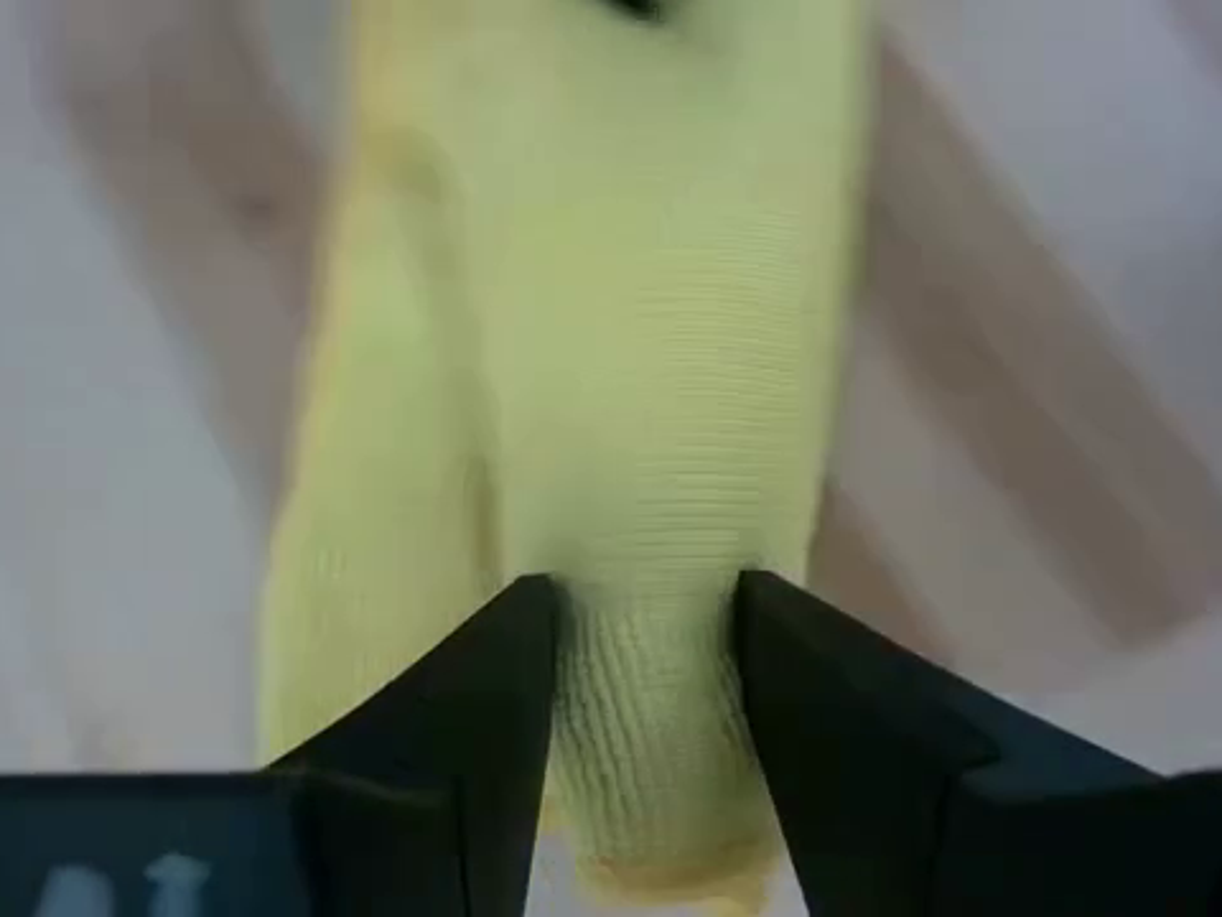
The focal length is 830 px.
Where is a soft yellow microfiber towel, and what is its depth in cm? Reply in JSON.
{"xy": [568, 411], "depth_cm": 10.3}
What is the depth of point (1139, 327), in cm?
11.6
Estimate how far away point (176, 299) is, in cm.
14.8
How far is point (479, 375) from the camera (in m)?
0.111
